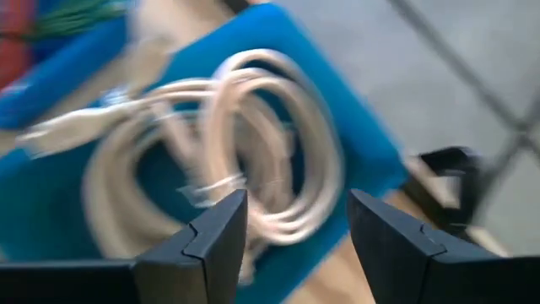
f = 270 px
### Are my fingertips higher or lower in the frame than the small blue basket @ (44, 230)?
Higher.

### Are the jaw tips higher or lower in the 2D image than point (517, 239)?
Higher.

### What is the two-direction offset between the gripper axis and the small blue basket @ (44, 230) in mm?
Left by 178 millimeters / down by 67 millimeters.

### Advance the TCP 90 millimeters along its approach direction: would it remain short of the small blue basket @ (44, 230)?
No.

